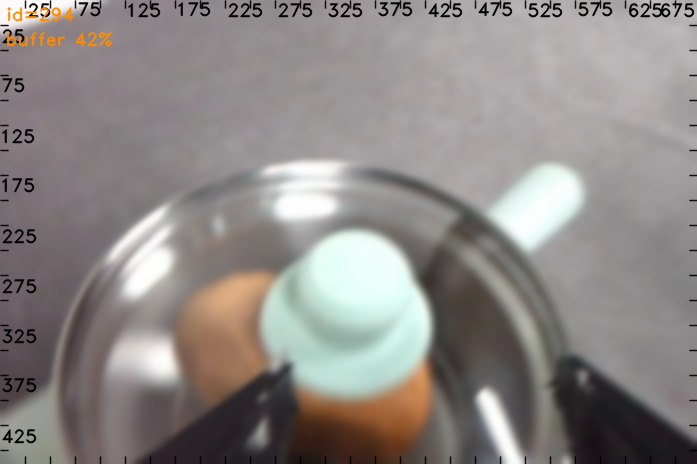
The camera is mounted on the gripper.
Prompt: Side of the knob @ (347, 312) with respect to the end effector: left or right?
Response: left

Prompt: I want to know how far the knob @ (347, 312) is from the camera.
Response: about 16 cm

